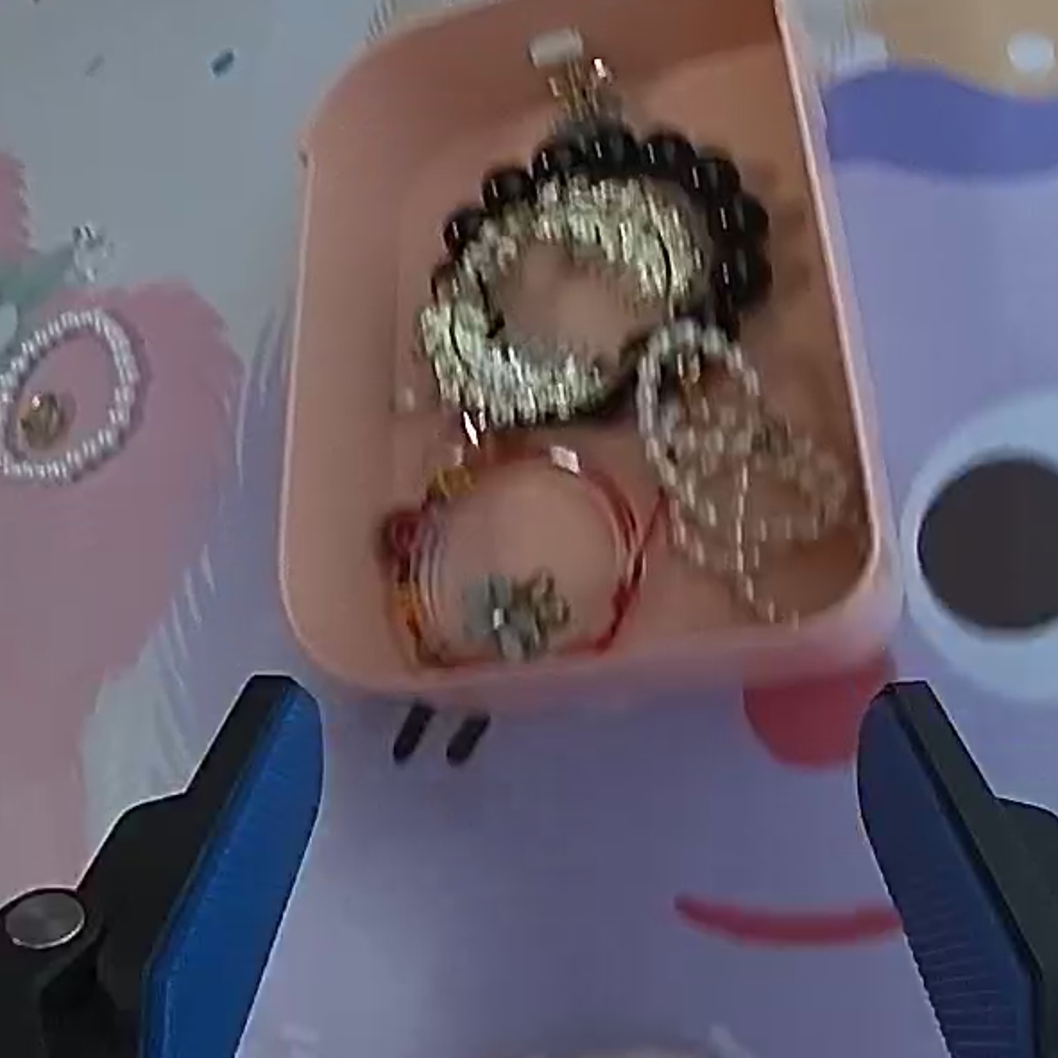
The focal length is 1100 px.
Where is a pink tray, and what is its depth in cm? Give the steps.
Pixel: (695, 33)
Edge pixels: (291, 383), (846, 285)
Size in the image = √((846 − 291)² + (383 − 285)²) = 564 px
Real size ≈ 13.7 cm
Depth = focal length × real size / size in the image = 1100 × 13.7 / 564 = 26.7 cm
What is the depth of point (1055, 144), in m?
0.26
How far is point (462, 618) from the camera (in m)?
0.26
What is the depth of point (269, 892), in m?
0.10
